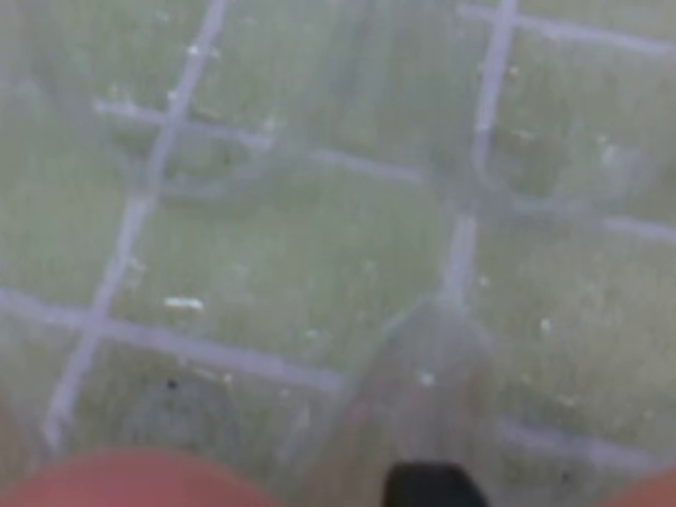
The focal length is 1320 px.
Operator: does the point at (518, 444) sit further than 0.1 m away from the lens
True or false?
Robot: True
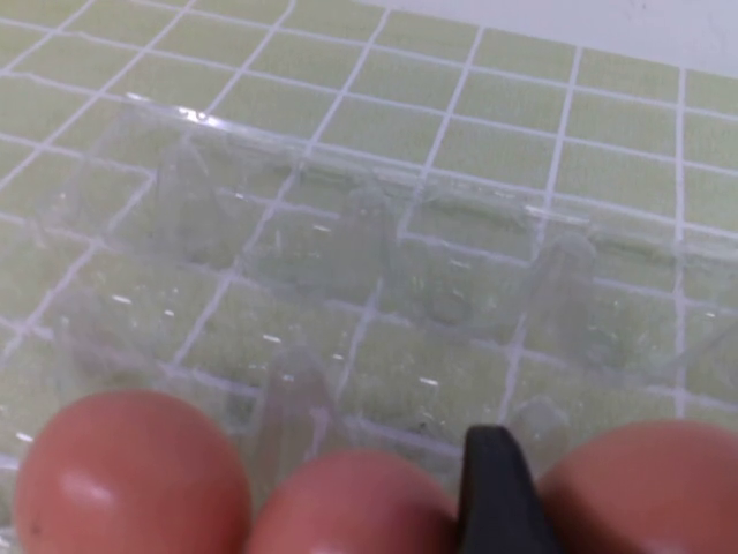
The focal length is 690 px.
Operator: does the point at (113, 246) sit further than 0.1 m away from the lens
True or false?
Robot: True
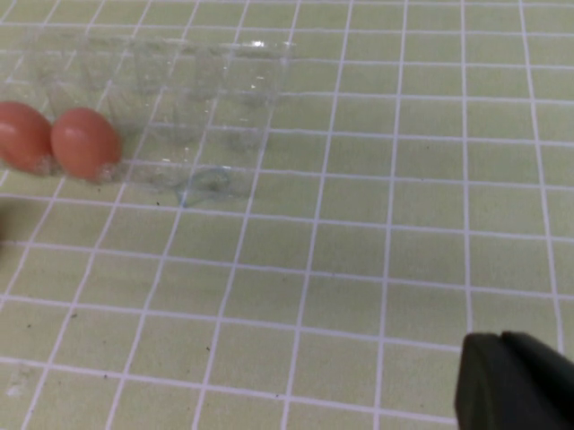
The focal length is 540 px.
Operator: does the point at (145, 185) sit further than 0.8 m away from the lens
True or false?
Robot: False
